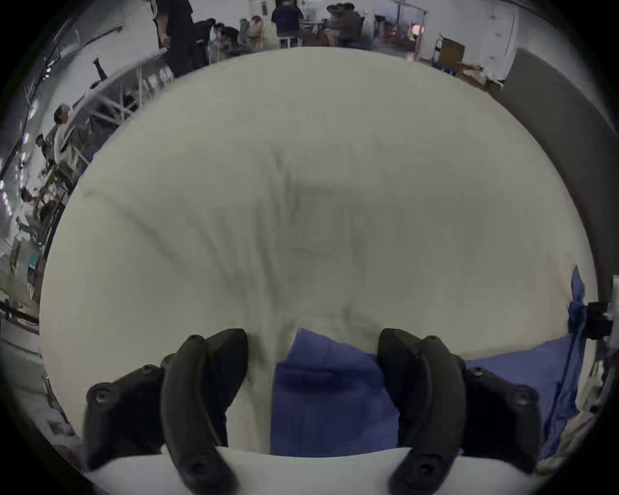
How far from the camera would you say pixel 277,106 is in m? 0.192 m.
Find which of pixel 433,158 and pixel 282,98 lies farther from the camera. Pixel 282,98.
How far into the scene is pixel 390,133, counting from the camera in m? 0.161 m.
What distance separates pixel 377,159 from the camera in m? 0.144 m.
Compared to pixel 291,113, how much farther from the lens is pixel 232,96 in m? 0.047 m.
